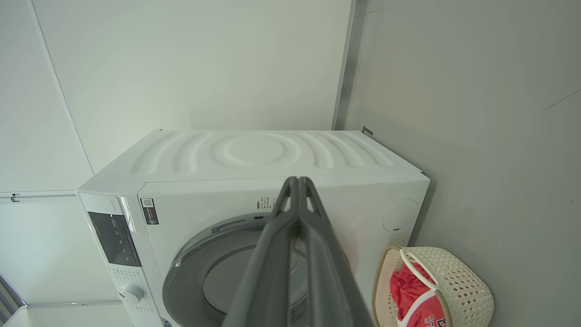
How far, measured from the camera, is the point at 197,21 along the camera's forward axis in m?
0.68

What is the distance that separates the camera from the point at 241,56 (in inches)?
29.63

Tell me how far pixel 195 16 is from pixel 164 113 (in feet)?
1.09

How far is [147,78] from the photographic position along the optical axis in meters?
0.73

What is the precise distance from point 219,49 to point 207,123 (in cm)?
25.5

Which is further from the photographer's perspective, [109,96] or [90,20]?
[109,96]

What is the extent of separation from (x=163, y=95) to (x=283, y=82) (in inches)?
16.42

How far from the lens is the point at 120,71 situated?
2.311 feet

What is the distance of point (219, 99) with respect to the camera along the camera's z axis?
79.2 centimetres

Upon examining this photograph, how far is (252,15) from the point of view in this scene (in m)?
0.71

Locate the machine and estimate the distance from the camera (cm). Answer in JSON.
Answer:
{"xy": [254, 155], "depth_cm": 51.8}

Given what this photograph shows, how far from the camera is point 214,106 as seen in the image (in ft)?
2.62

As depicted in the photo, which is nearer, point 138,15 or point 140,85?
point 138,15

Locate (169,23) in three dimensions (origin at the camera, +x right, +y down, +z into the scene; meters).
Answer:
(-0.365, -0.423, 0.673)

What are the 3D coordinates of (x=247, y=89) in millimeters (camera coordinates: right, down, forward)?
(-150, -259, 805)

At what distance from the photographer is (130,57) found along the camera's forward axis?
2.278ft

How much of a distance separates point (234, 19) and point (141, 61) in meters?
0.33

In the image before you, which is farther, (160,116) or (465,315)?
(160,116)
